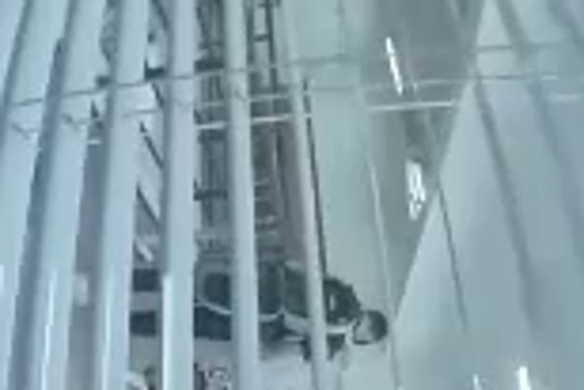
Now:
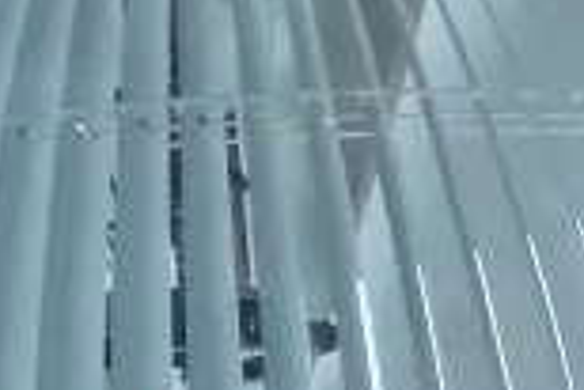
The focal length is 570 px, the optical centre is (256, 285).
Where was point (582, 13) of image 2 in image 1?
out of view
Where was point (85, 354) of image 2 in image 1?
[113, 330]
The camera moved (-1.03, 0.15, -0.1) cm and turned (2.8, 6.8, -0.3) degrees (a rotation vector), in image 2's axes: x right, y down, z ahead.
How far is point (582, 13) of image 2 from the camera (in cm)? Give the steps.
Same point in image 1: out of view, so can't triangulate
Estimated depth ≈ 23.6 cm
